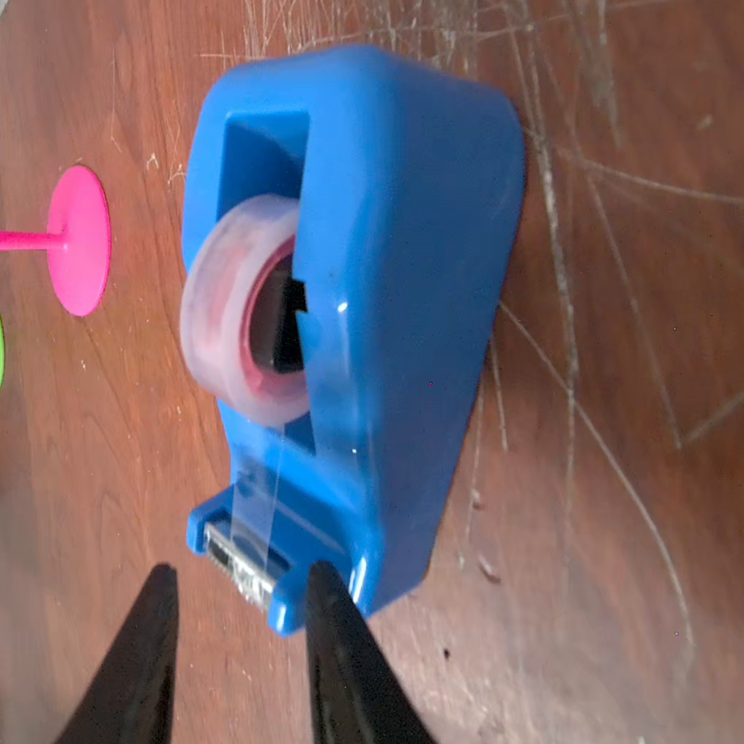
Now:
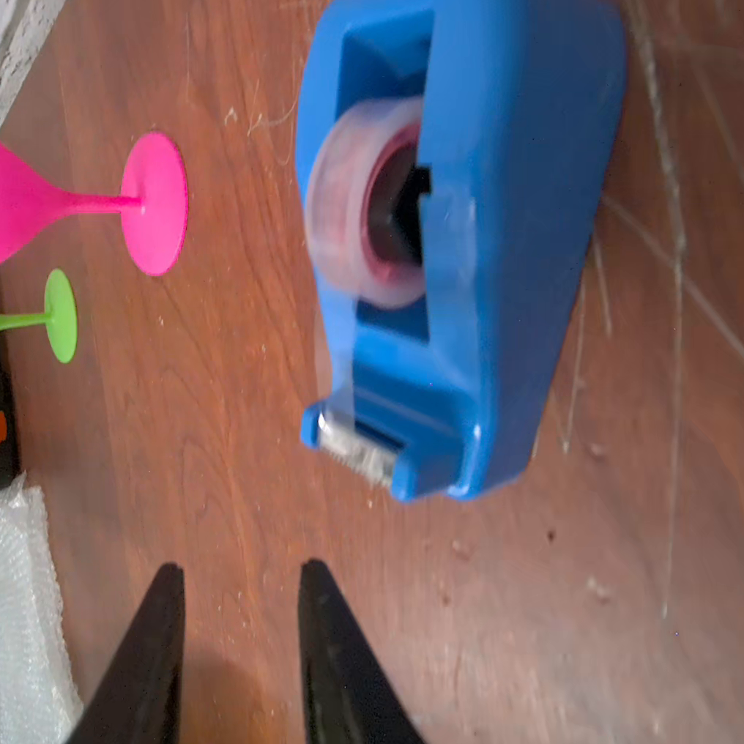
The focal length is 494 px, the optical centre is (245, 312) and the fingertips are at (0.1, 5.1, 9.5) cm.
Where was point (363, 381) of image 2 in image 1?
[254, 482]
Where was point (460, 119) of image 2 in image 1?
[333, 237]
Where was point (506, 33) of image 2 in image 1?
[379, 155]
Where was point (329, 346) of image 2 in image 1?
[226, 435]
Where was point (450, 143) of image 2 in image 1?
[324, 261]
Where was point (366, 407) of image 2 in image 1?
[255, 513]
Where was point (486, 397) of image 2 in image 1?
[374, 518]
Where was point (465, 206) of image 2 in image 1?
[340, 329]
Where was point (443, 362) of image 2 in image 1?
[329, 478]
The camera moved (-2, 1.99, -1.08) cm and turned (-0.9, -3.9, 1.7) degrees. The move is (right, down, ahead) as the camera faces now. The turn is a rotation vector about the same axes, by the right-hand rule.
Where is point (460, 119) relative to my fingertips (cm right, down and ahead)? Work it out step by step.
In image 1: (333, 237)
Lens distortion: small
Corrected for the turn = (333, 237) rotated by (0.9, 3.9, -1.7) degrees = (366, 225)
Shift in y = 225 - 119 = 106 px
Pixels from centre = 225 - 312 = -87 px
Depth = (focal length * move down - pixels from centre * move ahead) / shift = (494 * 1.99 - (-87) * (-1.08)) / 106 = (983.06 - 93.96) / 106 = 889.1 / 106 = 8.4 cm
Right of the camera ~ 3.7 cm
Down from the camera ~ -3.1 cm
Offset = (right, down, depth) - fingertips = (3.7, -3.1, 8.4) - (0.1, 5.1, 9.5) = (3.6, -8.2, -1.1) cm
Would closing now pinch that exact spot? no
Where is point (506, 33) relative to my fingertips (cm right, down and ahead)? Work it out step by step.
In image 1: (379, 155)
Lens distortion: small, but non-square pixels can throw off triangulation
Depth by eye ~ 8.4 cm
Right of the camera ~ 4.4 cm
Down from the camera ~ -4.4 cm
Offset = (right, down, depth) - fingertips = (4.4, -4.4, 8.4) - (0.1, 5.1, 9.5) = (4.3, -9.5, -1.1) cm
Would closing now pinch that exact spot? no
